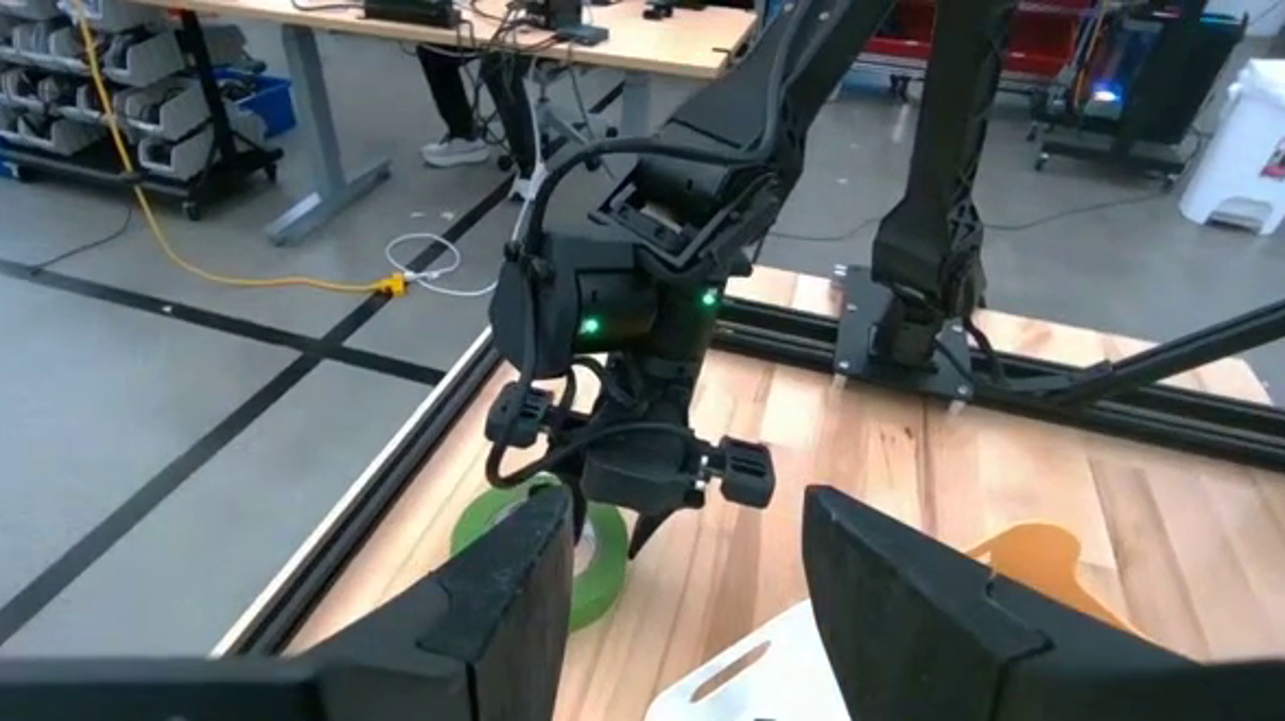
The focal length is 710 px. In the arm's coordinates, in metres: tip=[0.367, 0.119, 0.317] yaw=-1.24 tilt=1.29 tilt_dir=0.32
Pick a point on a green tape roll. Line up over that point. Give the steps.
Green tape roll: pixel (602, 549)
Going straight down, the gripper lands: below the picture
Offset right in the picture ≈ -0.017 m
Offset up in the picture ≈ 0.251 m
Picture right, in the arm's axes = (cos(yaw), sin(yaw)) = (cos(-1.24), sin(-1.24)) = (0.325, -0.946)
Picture up, in the arm's axes = (-sin(yaw), cos(yaw)) = (0.946, 0.325)
Move = offset right × picture right + offset up × picture up = -0.017 × (0.325, -0.946) + 0.251 × (0.946, 0.325) = (0.232, 0.098) m
New position = tip + move = (0.367, 0.119) + (0.232, 0.098) = (0.599, 0.217) m
Length of the move = √(0.232² + 0.098²) = 0.252 m
Lined up to begin with (within 0.02 m)? 0.252 ≥ 0.02, so no
